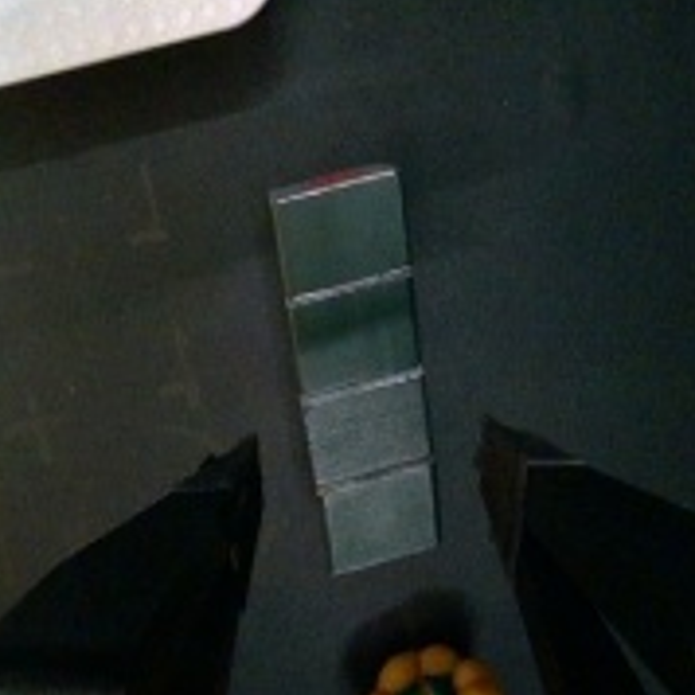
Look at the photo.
From the lens, the sushi roll at (353, 365) is about 18 centimetres away.
The depth of the point at (361, 490) is 18 centimetres.
The depth of the point at (271, 9) is 19 centimetres.
